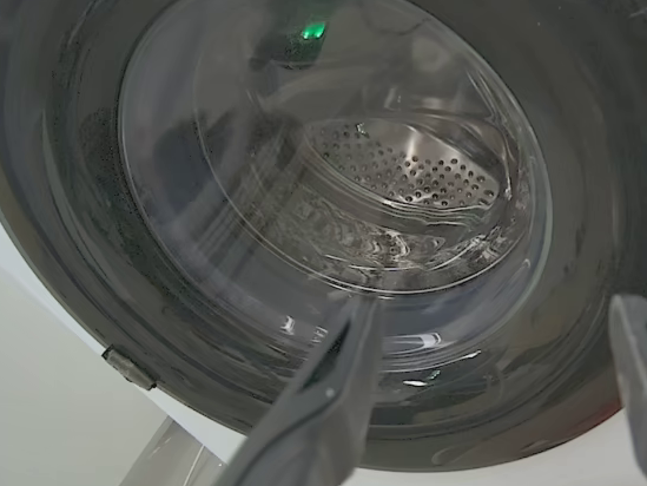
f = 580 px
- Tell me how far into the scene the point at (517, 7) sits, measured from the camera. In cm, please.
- 28.2 centimeters
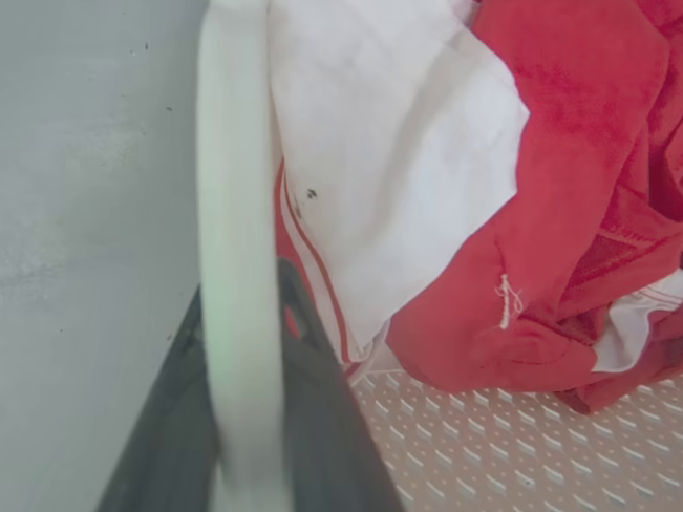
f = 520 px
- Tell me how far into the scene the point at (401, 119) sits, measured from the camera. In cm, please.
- 20.4 centimeters
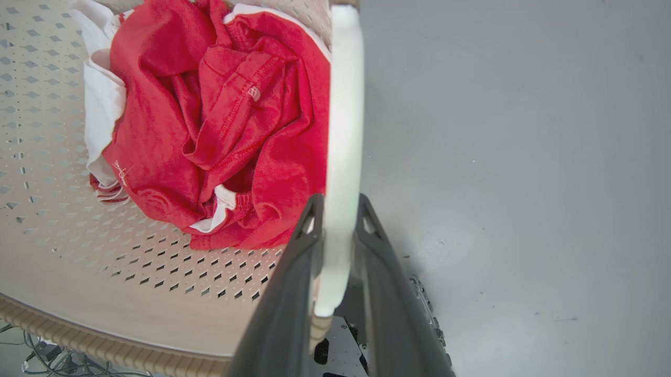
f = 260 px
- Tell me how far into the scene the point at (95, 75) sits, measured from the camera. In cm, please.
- 22.1 centimeters
